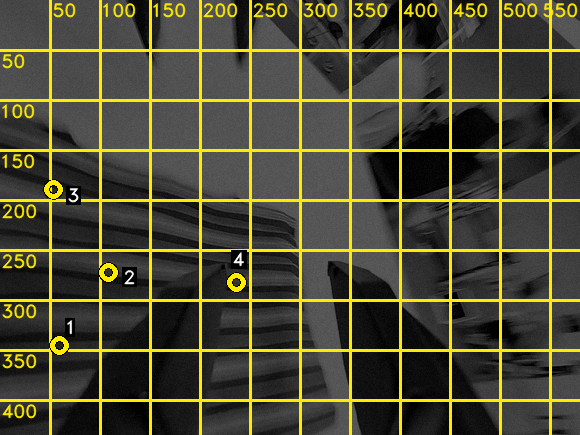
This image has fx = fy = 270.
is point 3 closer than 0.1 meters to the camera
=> no
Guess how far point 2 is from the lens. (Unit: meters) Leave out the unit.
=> 0.172
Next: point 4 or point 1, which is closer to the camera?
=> point 1
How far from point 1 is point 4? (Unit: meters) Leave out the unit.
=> 0.118
